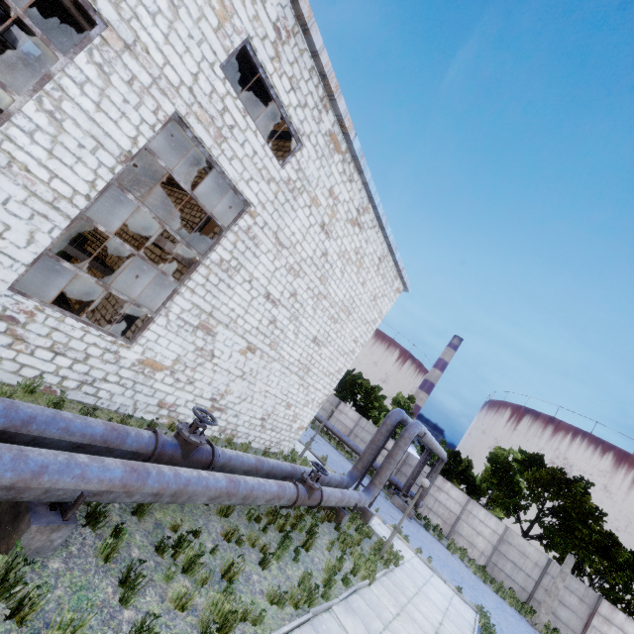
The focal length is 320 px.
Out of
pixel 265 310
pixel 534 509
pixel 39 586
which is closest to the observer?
pixel 39 586

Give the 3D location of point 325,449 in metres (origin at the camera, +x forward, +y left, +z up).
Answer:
(25.33, -0.67, -10.57)

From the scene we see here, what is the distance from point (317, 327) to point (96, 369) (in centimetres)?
808

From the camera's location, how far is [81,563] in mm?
4504

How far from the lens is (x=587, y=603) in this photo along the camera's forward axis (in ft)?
68.3

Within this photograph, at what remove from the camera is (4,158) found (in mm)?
5574

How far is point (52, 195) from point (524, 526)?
309ft

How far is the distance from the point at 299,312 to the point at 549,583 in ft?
88.0

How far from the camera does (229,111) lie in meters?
7.84

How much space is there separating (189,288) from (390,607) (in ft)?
36.0

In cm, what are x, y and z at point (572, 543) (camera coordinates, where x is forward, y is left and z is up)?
(2361, -1900, -1686)

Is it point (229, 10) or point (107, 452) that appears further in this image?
point (229, 10)

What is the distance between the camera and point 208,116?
7.56 meters

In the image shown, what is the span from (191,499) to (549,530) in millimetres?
29207

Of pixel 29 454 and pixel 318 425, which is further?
pixel 318 425

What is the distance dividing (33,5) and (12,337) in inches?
821

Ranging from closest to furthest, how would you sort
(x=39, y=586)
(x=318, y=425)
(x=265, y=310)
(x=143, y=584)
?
(x=39, y=586) → (x=143, y=584) → (x=265, y=310) → (x=318, y=425)

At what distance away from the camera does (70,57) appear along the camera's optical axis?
18.9 feet

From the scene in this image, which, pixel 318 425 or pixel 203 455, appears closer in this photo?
pixel 203 455

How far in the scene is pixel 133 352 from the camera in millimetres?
8555

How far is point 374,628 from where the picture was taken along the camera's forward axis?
784 cm

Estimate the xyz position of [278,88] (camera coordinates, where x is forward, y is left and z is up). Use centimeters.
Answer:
(847, 102, 610)

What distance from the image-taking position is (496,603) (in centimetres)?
1781
